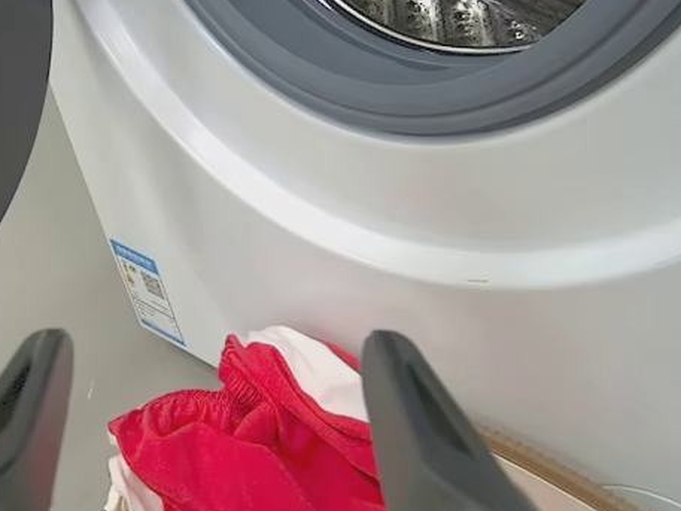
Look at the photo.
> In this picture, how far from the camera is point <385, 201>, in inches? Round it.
Estimated at 17 in.
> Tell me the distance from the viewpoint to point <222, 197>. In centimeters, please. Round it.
It's about 49 cm away.
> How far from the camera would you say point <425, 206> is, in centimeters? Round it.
About 41 cm from the camera.
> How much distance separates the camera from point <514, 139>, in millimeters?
About 357 mm.
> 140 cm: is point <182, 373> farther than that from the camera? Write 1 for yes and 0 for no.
0
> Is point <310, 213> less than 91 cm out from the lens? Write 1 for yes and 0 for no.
1
